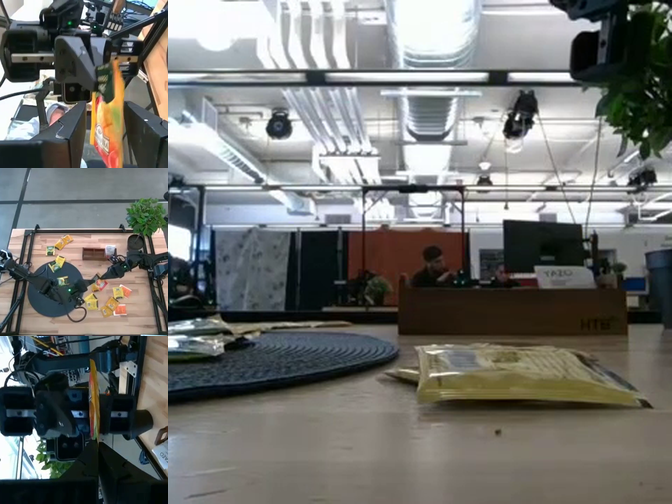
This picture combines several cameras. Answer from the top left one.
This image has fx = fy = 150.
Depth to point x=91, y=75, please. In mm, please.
It's 135 millimeters away.
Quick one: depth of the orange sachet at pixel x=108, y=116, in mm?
Somewhere near 109 millimeters.
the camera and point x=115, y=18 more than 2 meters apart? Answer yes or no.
No.
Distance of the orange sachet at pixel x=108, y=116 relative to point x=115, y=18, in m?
I'd say 1.798 meters.
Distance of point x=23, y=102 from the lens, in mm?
Close to 2883 millimeters.
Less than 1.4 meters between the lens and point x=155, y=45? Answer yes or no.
Yes.
